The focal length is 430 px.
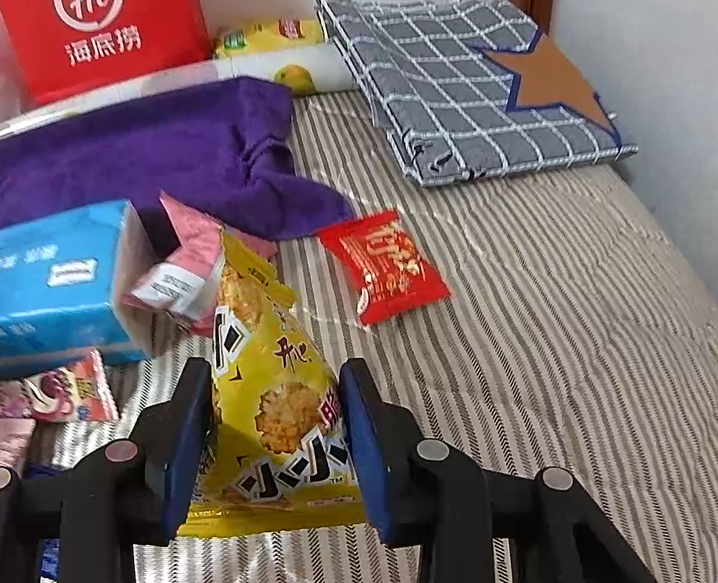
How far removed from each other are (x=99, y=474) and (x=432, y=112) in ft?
1.11

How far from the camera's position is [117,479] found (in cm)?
6.5

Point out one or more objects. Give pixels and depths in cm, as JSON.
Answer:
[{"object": "blue tissue box", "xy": [33, 293], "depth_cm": 17.1}, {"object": "red packet", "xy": [380, 276], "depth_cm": 23.7}, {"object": "yellow cracker bag", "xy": [269, 390], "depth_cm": 9.6}, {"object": "pink packet", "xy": [178, 272], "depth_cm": 19.9}, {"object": "grey checked cushion", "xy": [463, 85], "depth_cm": 37.4}]

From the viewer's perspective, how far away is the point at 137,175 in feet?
1.06

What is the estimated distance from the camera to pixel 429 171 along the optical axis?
0.30 metres

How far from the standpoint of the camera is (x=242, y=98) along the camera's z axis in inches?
14.50

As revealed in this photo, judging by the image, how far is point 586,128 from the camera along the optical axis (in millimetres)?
349

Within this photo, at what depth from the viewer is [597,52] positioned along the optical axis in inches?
17.21

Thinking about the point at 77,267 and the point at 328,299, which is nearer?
the point at 77,267

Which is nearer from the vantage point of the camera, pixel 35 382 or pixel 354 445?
pixel 354 445

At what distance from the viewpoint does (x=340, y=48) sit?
40.8cm

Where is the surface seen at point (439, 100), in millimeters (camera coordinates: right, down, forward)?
(77, -165, 349)

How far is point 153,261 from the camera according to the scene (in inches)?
10.01

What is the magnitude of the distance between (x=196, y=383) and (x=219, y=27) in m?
0.55

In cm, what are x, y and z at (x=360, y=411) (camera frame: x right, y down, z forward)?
(0.1, 2.9, 10.1)

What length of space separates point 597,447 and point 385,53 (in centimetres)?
35.1

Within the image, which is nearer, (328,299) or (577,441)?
(577,441)

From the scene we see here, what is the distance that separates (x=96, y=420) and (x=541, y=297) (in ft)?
0.88
